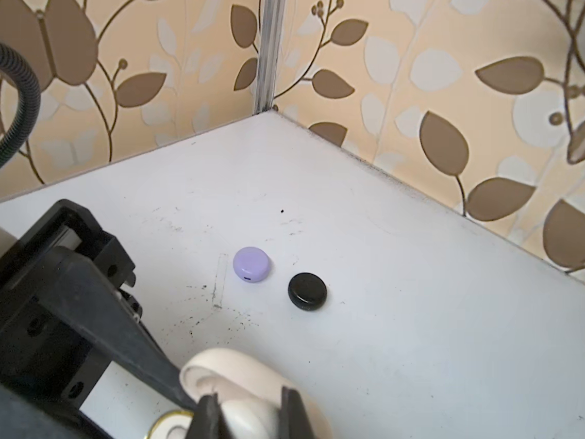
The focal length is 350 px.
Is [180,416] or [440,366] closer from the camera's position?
[180,416]

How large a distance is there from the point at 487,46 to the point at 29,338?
0.655 metres

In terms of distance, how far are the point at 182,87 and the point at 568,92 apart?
2.079ft

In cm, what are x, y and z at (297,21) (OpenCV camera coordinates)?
(0.7, -40.2, 75.7)

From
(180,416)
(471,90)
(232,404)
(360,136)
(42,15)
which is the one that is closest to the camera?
(232,404)

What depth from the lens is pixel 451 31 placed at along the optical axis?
23.01 inches

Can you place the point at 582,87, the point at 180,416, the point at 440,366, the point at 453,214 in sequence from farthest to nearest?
the point at 453,214 > the point at 582,87 > the point at 440,366 > the point at 180,416

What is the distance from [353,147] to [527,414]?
0.519 meters

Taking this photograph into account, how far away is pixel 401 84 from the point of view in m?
0.662

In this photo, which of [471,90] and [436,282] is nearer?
[436,282]

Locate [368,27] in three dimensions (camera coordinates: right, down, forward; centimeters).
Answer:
(13.6, -33.4, 66.5)

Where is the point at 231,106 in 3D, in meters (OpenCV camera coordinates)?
(-0.152, -0.260, 0.833)

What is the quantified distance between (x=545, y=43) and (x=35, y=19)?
714 mm

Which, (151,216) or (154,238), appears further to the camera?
(151,216)

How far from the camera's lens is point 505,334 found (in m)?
0.474

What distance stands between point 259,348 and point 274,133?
0.493 metres

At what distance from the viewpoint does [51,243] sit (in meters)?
0.131

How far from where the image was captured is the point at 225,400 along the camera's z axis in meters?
0.090

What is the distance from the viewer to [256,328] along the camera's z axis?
1.330 feet

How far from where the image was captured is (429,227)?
2.005 feet

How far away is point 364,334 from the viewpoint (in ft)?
1.409

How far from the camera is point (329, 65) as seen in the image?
2.442 feet

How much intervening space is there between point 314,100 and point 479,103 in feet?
1.077
